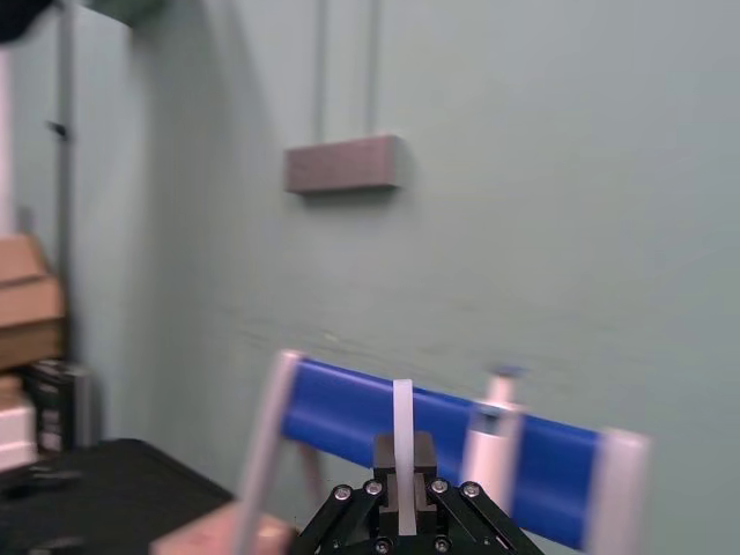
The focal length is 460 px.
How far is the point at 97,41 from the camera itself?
1547mm

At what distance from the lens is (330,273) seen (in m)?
0.912

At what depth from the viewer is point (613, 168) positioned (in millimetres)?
604

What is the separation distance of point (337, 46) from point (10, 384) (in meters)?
1.511

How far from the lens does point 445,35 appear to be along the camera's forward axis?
2.459 ft

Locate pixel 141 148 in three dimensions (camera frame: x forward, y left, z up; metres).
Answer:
(1.376, 0.709, 0.415)

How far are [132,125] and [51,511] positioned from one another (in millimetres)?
1181

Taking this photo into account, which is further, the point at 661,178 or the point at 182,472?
the point at 182,472

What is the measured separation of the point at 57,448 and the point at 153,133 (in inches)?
41.82

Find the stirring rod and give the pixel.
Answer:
[404, 429]

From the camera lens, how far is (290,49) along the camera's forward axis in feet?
3.188

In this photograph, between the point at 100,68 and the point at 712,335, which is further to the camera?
the point at 100,68

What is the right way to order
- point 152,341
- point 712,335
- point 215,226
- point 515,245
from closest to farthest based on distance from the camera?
point 712,335 < point 515,245 < point 215,226 < point 152,341

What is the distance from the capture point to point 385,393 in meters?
0.362

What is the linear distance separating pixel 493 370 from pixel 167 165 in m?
1.073

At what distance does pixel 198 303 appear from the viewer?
1.203 m

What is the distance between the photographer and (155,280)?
133.7 cm

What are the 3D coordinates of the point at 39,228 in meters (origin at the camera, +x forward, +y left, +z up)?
(1.944, 1.443, 0.244)
